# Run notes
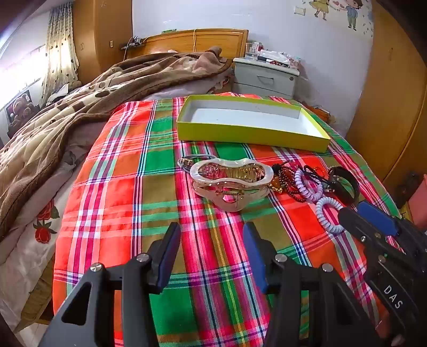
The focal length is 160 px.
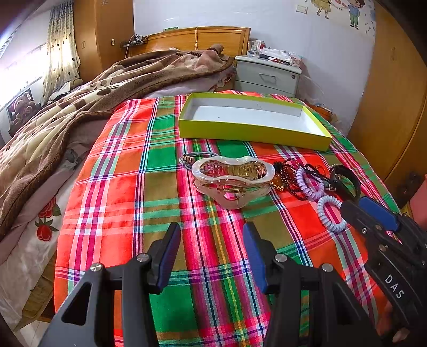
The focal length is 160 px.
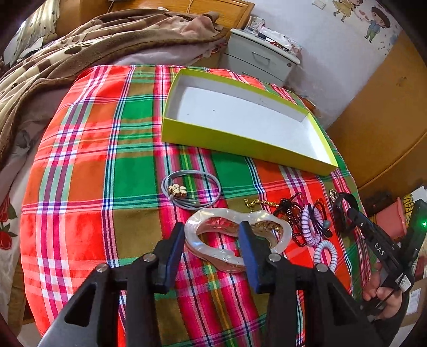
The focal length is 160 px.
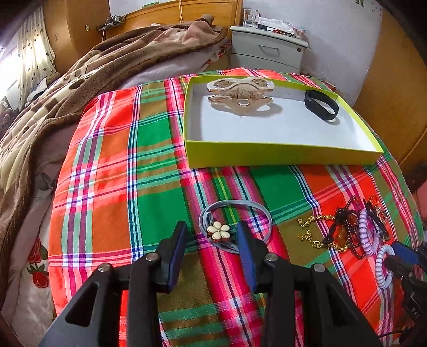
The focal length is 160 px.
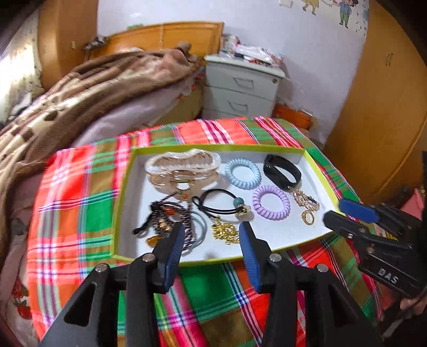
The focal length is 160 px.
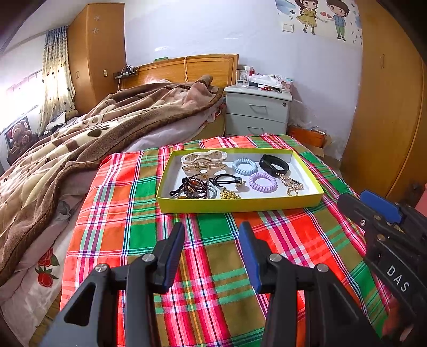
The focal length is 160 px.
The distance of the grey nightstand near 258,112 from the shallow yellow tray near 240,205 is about 81 centimetres.
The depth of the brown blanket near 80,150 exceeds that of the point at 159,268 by 42 centimetres.
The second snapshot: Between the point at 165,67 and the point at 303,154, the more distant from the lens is the point at 165,67.
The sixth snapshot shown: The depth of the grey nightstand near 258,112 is 88 centimetres.
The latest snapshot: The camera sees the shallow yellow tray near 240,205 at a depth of 24 centimetres.
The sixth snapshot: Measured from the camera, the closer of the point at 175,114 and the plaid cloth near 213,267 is the plaid cloth near 213,267.
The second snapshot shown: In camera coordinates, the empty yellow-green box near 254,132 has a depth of 24 centimetres.
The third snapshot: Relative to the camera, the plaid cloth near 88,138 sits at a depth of 15 centimetres.
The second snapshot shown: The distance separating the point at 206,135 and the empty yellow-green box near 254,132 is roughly 8 centimetres.
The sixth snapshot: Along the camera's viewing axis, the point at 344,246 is 19 centimetres out.
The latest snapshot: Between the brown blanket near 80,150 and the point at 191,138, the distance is 52 centimetres.
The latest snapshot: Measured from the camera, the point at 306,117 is 97 centimetres away.
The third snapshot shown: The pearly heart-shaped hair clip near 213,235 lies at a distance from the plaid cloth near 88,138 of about 18 centimetres.
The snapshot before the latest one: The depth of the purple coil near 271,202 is 21 centimetres.
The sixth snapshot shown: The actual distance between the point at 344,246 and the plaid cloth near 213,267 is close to 21 centimetres.
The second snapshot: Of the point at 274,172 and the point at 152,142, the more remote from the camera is the point at 152,142.
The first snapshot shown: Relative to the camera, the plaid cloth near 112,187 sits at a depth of 19 centimetres.
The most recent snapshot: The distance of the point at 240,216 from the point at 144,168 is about 24 centimetres.
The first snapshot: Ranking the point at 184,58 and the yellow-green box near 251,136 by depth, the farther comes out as the point at 184,58.
